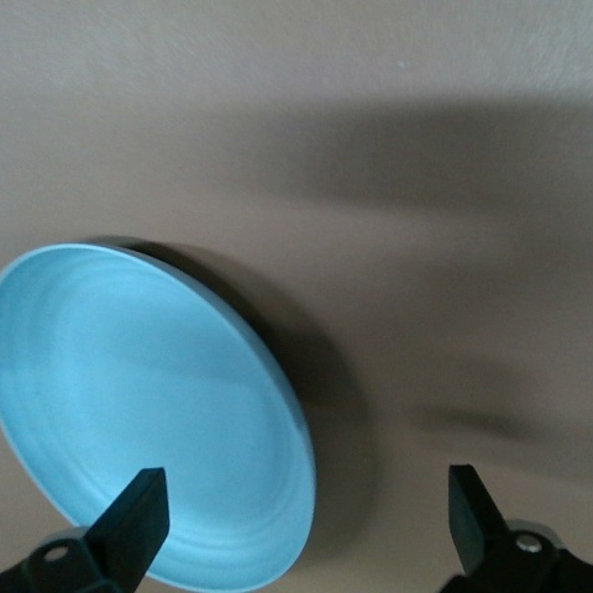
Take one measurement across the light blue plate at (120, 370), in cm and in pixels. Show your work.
Real span ~ 20.0 cm
Edge pixels: (5, 269), (295, 558)
Apparent span = sqrt((295 - 5)**2 + (558 - 269)**2) = 409 px
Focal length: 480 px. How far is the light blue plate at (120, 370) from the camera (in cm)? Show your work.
Distance from the camera = focal length * real span / apparent span = 480 * 20.0 / 409 = 23.5 cm
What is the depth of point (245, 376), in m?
0.223
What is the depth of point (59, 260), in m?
0.231
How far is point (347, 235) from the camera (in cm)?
18.3
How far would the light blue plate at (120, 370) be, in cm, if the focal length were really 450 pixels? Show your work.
Distance from the camera = focal length * real span / apparent span = 450 * 20.0 / 409 = 22.0 cm
